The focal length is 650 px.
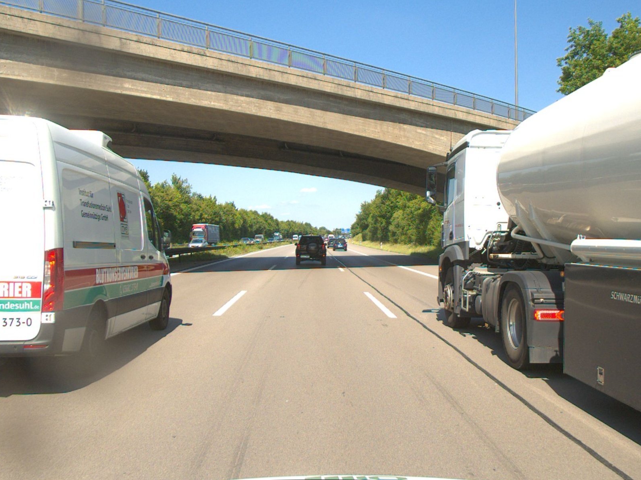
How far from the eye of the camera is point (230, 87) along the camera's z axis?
25.8 metres

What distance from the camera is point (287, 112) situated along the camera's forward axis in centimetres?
2786

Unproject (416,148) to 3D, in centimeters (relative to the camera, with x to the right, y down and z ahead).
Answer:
(511, -463, 3432)

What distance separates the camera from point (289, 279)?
23.6 metres

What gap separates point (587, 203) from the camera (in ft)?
21.7

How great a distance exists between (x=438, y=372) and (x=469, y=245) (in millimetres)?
3189

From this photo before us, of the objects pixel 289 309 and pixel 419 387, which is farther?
pixel 289 309

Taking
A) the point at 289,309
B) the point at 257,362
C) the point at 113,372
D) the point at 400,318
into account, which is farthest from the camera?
the point at 289,309

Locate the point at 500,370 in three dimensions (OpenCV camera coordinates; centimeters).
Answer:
(212, 146, 763)

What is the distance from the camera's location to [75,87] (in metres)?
21.6

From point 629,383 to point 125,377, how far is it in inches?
195

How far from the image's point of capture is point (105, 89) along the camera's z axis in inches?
877

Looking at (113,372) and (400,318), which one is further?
(400,318)

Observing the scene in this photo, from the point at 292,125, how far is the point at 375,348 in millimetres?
21015

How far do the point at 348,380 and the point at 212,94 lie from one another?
65.6ft

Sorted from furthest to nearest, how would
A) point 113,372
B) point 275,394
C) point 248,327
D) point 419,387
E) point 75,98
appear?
point 75,98
point 248,327
point 113,372
point 419,387
point 275,394

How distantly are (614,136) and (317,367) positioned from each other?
4012 mm

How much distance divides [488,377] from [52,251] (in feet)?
15.5

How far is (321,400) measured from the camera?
6.13 m

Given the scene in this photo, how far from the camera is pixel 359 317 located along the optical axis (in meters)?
12.6

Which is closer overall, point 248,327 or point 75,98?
point 248,327

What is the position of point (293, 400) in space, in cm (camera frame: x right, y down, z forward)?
(-26, 146, 618)

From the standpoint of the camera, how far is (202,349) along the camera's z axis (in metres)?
8.87
